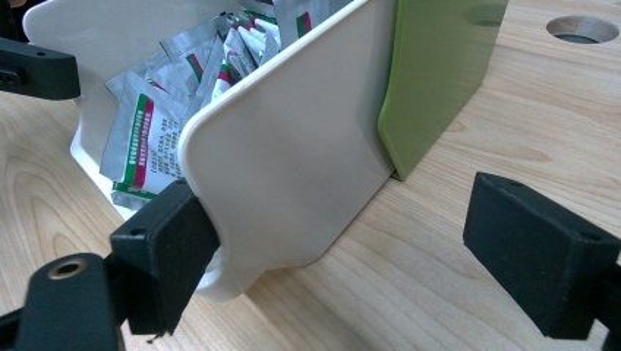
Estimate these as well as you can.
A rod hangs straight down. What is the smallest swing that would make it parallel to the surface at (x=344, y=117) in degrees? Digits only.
0
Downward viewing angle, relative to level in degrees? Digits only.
49
